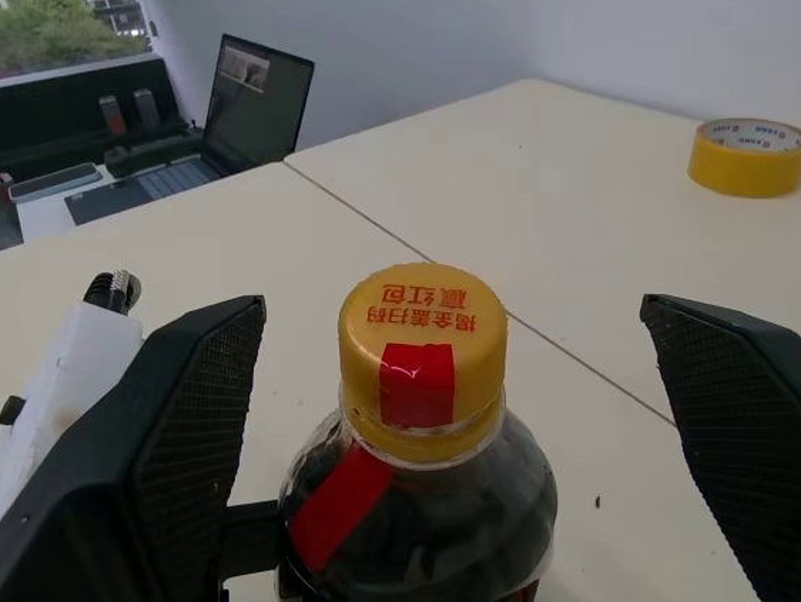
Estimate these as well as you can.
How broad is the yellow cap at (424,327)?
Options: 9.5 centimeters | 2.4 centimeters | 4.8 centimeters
2.4 centimeters

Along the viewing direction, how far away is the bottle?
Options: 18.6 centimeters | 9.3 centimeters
9.3 centimeters

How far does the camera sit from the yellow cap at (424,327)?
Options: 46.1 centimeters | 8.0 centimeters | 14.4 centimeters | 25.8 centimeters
8.0 centimeters

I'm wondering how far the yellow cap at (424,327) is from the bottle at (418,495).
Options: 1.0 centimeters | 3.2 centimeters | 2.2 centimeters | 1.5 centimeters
3.2 centimeters

